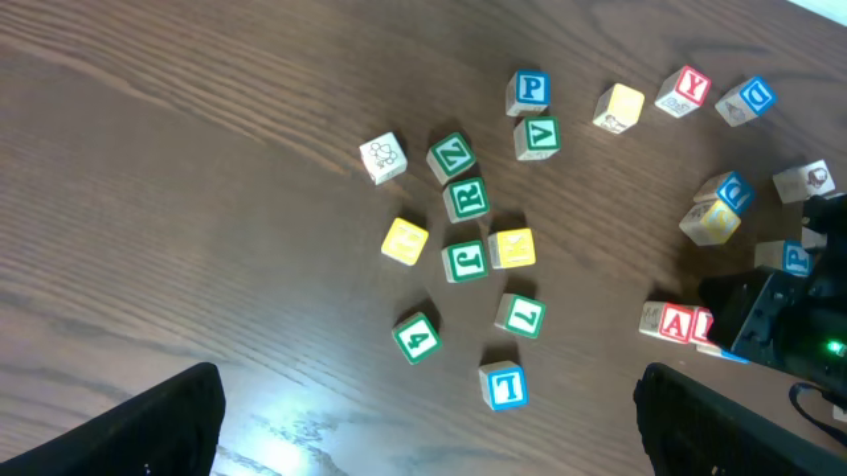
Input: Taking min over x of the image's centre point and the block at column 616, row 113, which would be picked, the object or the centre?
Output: the centre
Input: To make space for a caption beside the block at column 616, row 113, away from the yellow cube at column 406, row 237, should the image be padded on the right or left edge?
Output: right
